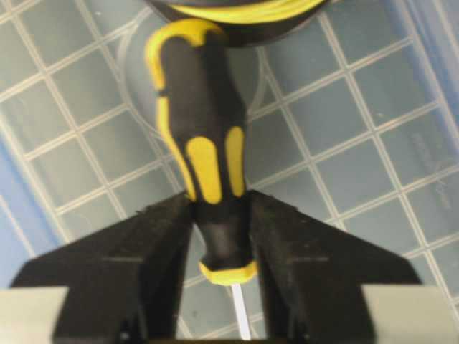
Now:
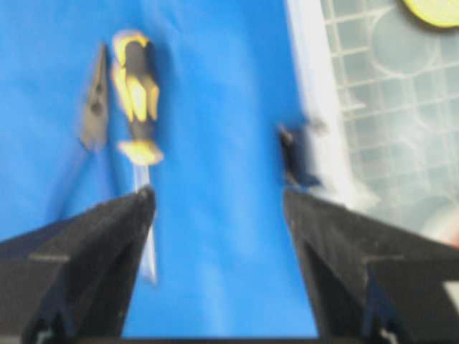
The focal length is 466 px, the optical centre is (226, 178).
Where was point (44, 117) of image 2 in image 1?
out of view
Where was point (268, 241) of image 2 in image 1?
out of view
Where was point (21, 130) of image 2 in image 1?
out of view
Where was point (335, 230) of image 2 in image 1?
on the gripper
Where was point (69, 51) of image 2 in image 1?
out of view
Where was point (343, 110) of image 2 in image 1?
hidden
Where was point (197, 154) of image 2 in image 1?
out of view
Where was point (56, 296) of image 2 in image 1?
on the gripper
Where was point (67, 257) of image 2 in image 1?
on the gripper
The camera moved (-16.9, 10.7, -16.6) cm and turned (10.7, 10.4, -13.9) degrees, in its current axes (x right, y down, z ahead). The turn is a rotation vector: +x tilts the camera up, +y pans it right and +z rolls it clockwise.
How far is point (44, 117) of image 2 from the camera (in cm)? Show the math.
Same point in image 1: out of view, so can't triangulate
Depth by eye ≈ 33.6 cm
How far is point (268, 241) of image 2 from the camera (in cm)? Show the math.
Same point in image 1: out of view, so can't triangulate
Depth by eye ≈ 33.8 cm
